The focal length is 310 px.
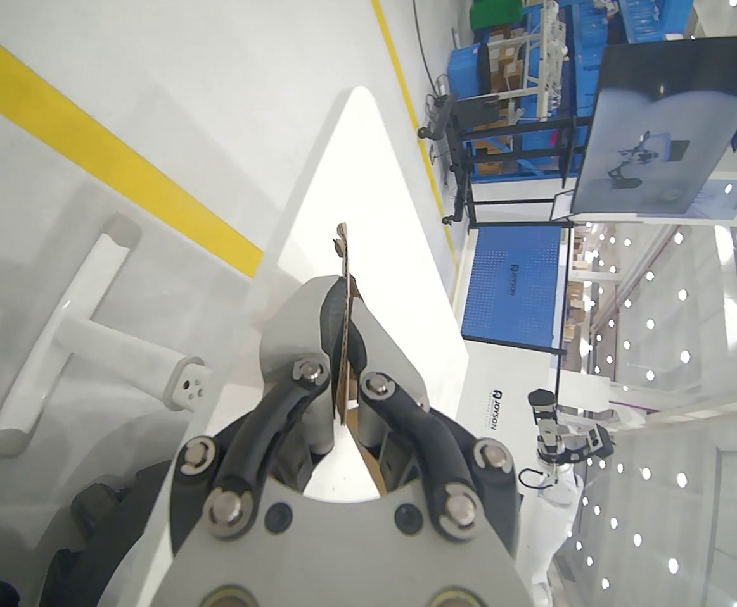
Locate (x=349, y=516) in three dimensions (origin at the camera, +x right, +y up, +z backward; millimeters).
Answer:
(-4, -41, -57)

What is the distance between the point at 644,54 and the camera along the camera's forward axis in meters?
1.701

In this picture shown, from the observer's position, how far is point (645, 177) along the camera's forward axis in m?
2.084

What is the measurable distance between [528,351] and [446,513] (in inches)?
144.18

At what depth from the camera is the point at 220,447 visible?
0.072 meters

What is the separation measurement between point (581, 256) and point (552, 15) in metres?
3.218

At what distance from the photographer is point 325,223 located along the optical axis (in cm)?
22.6

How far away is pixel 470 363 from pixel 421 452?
362.7 cm

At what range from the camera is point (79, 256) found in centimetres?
53.9

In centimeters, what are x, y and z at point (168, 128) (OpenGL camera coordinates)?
(-47.2, 41.4, -66.5)

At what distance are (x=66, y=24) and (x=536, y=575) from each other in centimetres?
155.0

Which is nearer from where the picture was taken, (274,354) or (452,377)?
(274,354)

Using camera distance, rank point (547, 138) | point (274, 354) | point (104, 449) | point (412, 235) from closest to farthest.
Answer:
point (274, 354)
point (412, 235)
point (104, 449)
point (547, 138)

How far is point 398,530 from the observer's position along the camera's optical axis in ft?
0.182

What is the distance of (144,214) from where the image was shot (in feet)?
2.107

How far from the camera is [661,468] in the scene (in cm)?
409.1

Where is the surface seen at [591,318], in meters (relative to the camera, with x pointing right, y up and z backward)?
(3.529, -0.230, -4.914)

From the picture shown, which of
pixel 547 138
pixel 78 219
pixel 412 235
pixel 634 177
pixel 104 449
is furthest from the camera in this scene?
pixel 547 138

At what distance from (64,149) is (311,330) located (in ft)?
2.414

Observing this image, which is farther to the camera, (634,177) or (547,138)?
(547,138)

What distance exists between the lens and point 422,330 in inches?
20.21

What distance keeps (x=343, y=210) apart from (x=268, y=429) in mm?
205

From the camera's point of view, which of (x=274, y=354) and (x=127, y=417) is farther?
(x=127, y=417)
